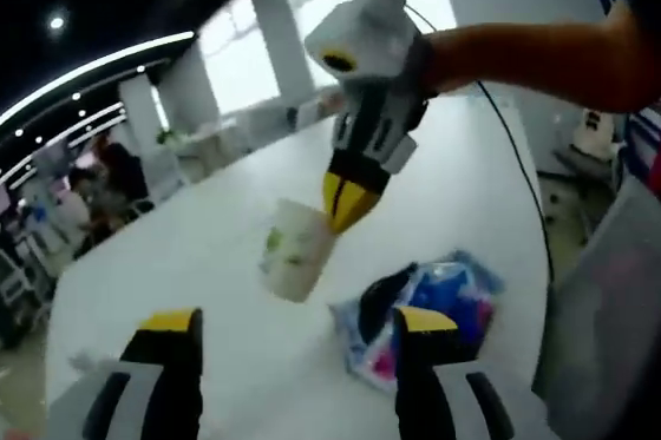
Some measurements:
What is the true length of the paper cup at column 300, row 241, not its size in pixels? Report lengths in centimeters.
close to 8.0 centimeters
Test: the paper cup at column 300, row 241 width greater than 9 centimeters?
no
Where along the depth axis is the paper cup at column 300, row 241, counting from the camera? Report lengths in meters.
It's about 0.202 meters away.
